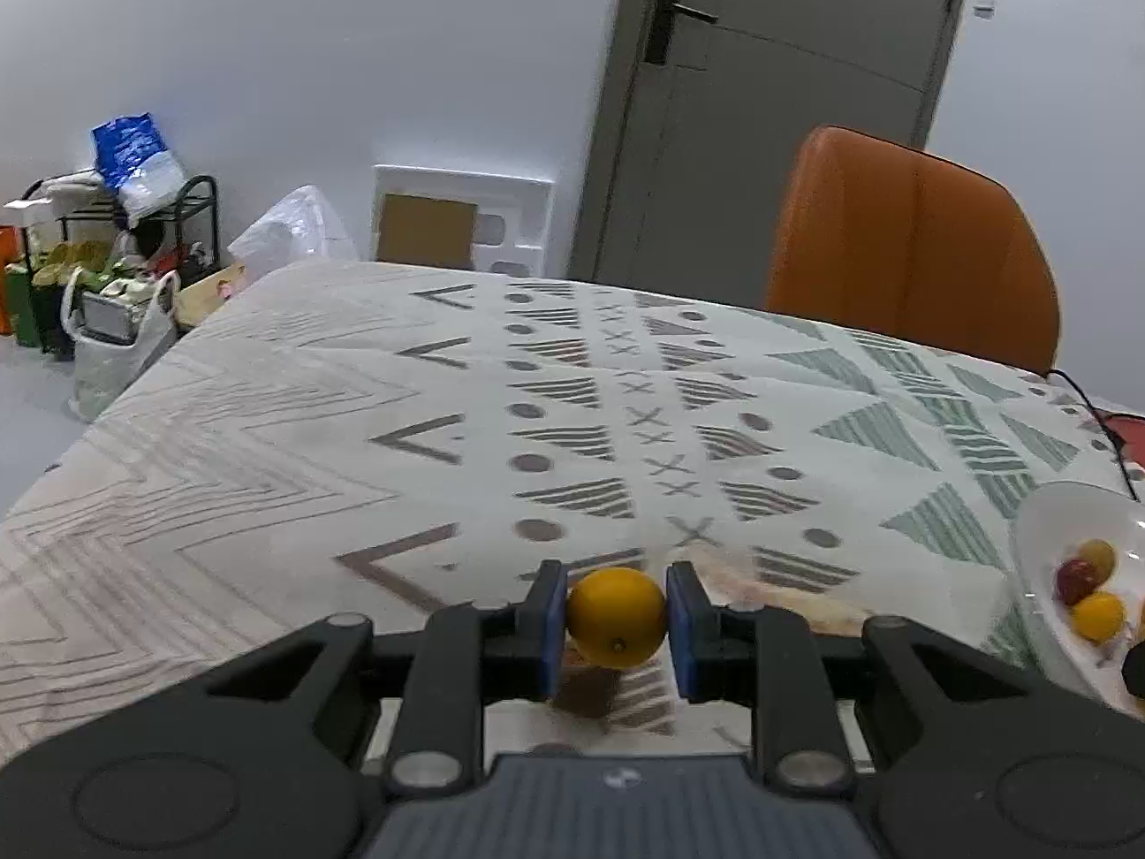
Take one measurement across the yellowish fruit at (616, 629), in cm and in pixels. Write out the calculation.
Actual span: about 2.1 cm
Opposite edges: (616, 567), (616, 668)
Span in the image = 668 - 567 = 101 px
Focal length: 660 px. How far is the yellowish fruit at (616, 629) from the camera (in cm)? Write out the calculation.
Depth = focal length * actual span / span in the image = 660 * 2.1 / 101 = 13.7 cm
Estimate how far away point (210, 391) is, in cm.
28.6
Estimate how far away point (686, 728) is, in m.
0.193
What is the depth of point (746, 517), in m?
0.280
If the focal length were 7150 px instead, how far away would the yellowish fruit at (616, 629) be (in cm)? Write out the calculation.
Depth = focal length * actual span / span in the image = 7150 * 2.1 / 101 = 148.7 cm
